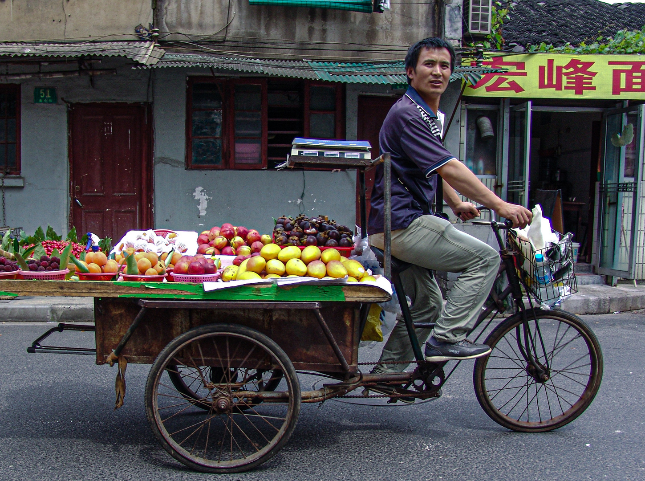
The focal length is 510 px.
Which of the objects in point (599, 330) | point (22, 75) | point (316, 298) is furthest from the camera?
point (22, 75)

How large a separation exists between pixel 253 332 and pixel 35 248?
139 centimetres

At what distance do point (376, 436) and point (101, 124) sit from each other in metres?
7.36

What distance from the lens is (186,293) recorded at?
252 cm

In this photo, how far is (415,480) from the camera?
2496mm

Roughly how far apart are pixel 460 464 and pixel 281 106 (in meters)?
7.06

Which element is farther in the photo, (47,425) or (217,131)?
(217,131)

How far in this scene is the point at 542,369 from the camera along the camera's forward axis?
9.78ft

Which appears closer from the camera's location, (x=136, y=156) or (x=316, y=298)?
(x=316, y=298)

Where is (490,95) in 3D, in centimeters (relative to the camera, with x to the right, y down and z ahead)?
(268, -231, 822)

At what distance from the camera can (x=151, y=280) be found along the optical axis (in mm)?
2605

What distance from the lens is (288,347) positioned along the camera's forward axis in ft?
8.76

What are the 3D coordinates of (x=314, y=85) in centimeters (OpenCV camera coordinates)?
(-13, -260, 864)

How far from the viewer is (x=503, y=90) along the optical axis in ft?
26.7

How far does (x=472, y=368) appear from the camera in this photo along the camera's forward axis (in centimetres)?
433

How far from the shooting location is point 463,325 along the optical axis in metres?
2.67

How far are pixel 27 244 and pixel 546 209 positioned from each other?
7370 mm

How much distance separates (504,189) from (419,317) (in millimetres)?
6279

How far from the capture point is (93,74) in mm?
7750

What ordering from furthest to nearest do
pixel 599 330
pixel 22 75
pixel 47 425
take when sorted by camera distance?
pixel 22 75, pixel 599 330, pixel 47 425

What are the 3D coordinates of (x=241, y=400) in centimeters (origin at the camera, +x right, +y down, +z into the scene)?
(-41, 82, 263)

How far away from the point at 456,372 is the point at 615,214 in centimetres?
587

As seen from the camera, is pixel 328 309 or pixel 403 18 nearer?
pixel 328 309
